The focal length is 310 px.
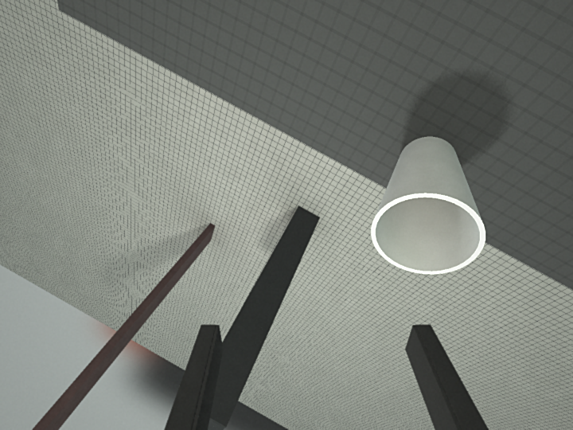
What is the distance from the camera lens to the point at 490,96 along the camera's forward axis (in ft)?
0.826

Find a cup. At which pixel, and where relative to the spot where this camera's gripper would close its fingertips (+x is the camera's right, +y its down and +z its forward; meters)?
(428, 220), offset (0.115, -0.036, 0.167)

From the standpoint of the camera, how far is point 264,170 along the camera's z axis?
5.105ft

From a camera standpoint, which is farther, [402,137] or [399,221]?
[402,137]

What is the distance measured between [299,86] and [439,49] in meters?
0.122

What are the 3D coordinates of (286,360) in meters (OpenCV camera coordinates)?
(-0.003, 1.263, 2.701)

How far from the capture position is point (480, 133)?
0.270 m

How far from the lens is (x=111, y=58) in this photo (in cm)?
147.6

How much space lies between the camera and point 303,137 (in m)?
0.332

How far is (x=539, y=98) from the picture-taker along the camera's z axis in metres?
0.241

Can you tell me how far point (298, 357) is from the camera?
2587 millimetres

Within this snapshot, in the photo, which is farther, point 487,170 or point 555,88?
point 487,170

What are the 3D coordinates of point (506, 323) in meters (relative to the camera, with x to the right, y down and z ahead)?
(1.132, 0.559, 1.597)

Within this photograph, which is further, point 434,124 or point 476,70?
point 434,124

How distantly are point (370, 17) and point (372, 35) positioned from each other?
0.041 feet

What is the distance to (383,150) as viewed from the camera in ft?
1.018

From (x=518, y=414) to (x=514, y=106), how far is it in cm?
259.7

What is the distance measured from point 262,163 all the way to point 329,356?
1667 millimetres
